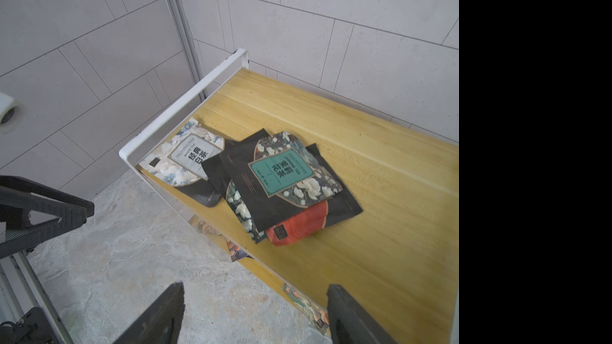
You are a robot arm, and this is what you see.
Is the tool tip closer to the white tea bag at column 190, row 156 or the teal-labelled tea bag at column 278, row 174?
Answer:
The teal-labelled tea bag
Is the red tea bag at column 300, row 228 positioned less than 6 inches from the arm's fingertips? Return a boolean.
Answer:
True
